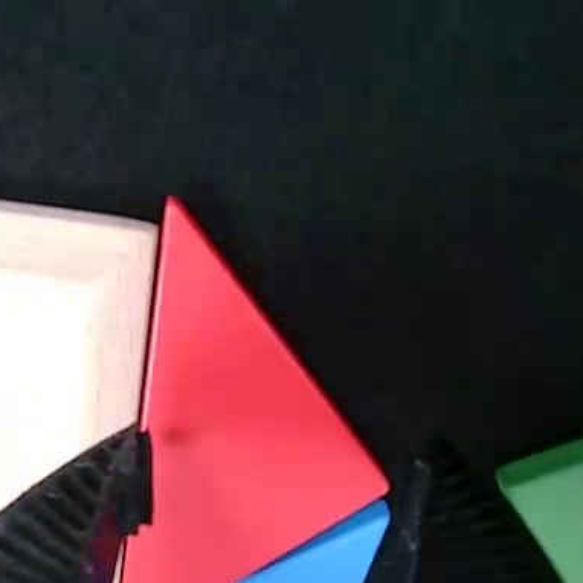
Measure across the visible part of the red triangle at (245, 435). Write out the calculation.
Real span ~ 4.5 cm
Edges: (141, 423), (366, 449)
Apparent span = sqrt((366 - 141)**2 + (449 - 423)**2) = 226 px
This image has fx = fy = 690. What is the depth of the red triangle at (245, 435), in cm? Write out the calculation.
Depth = focal length * real span / apparent span = 690 * 4.5 / 226 = 13.7 cm
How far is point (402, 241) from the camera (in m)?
0.125
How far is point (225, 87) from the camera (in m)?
0.117
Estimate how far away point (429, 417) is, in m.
0.137
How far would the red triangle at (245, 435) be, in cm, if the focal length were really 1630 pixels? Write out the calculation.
Depth = focal length * real span / apparent span = 1630 * 4.5 / 226 = 32.5 cm
